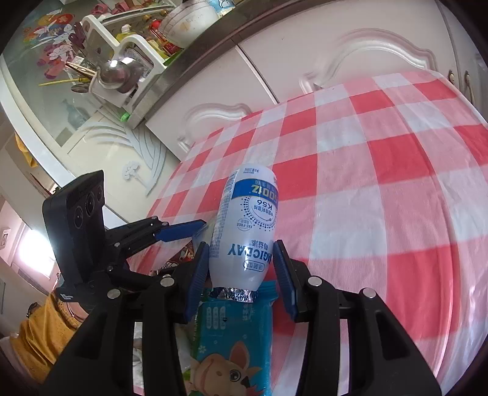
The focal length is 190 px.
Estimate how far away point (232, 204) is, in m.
0.119
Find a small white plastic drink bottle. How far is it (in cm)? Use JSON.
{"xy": [244, 231], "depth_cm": 10.7}
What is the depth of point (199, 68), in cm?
31.0
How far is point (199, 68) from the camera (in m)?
0.310
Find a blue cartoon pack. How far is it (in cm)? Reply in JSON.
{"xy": [235, 341], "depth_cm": 9.4}
